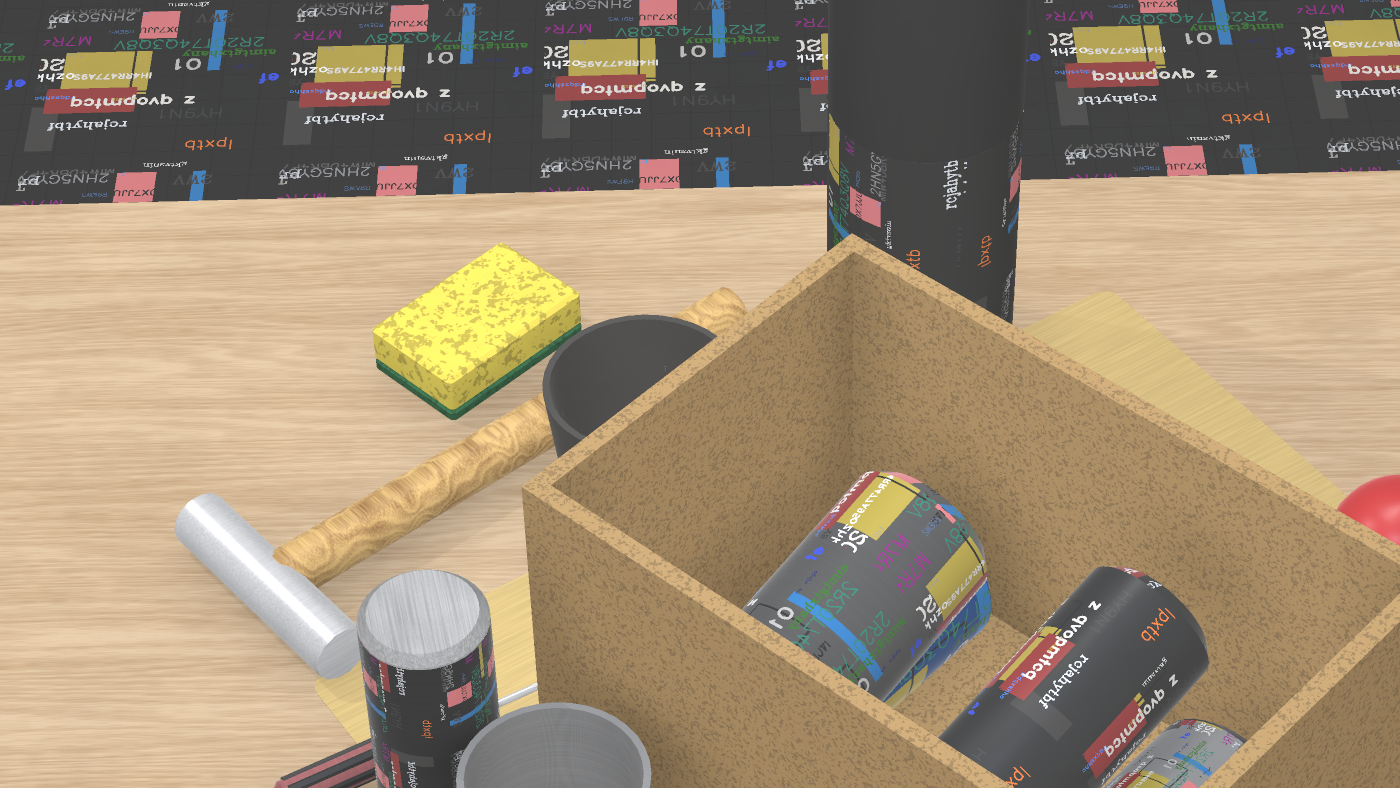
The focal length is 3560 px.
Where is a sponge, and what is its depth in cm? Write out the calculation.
Location: (477, 331)
Endpoints: (400, 384), (554, 276)
Apparent span = sqrt((554 - 400)^2 + (384 - 276)^2) = 188 px
True span ≈ 9.1 cm
Depth = focal length * true span / apparent span = 3560 * 9.1 / 188 = 172.3 cm
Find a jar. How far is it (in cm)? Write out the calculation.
Location: (875, 580)
Endpoints: (812, 655), (946, 500)
Apparent span = sqrt((946 - 812)^2 + (655 - 500)^2) = 205 px
True span ≈ 8.6 cm
Depth = focal length * true span / apparent span = 3560 * 8.6 / 205 = 149.3 cm
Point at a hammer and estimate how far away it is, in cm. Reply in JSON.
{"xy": [373, 522], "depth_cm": 159.6}
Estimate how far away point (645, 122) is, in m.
3.166
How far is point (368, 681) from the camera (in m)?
1.414
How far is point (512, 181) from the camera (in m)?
3.112
